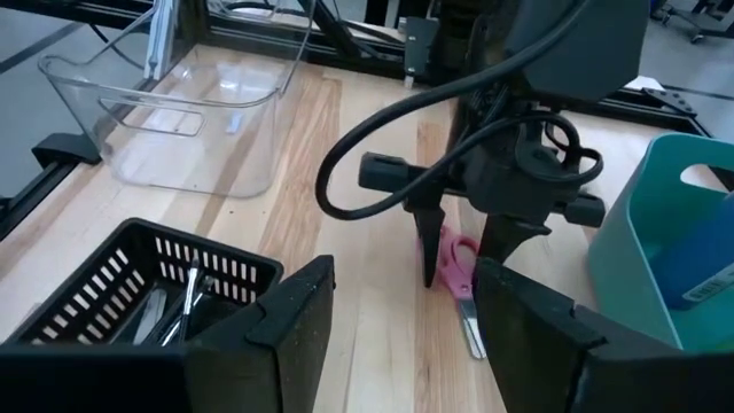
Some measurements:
Teleop here — fingers closer to the teal basket at (661, 205) or the pink scissors at (454, 270)? Answer: pink scissors
